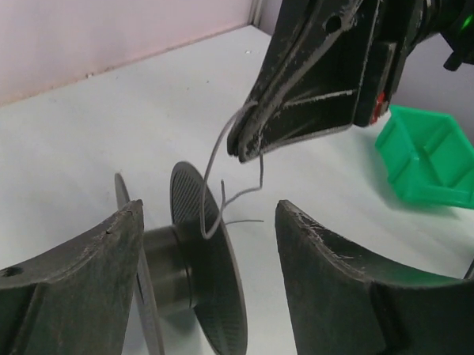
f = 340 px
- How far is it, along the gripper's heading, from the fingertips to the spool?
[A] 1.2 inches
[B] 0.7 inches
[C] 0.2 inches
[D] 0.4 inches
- A
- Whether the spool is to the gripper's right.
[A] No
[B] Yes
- A
